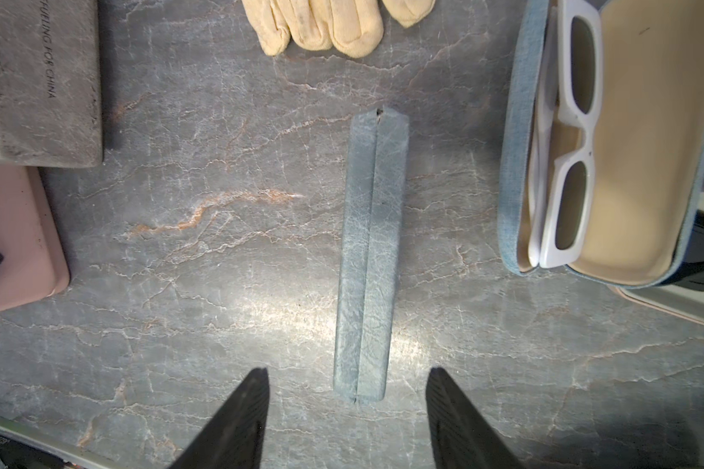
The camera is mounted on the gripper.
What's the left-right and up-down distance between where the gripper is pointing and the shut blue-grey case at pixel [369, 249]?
Right: 1.3 centimetres and up: 0.4 centimetres.
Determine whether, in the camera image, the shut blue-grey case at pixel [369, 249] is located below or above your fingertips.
Above.
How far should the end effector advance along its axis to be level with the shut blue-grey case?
~7.7 centimetres.
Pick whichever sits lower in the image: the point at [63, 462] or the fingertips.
The point at [63, 462].
